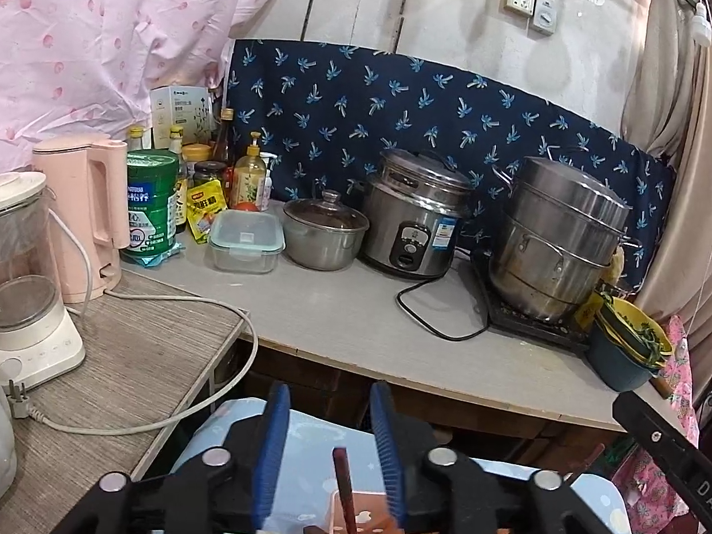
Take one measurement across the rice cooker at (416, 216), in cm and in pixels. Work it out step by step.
True span ≈ 22.2 cm
Edge pixels: (365, 199), (458, 231)
Span in pixels = √((458 - 365)² + (231 - 199)²) = 98 px
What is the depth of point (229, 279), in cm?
65.7
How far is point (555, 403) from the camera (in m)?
0.53
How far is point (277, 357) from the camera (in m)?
0.65
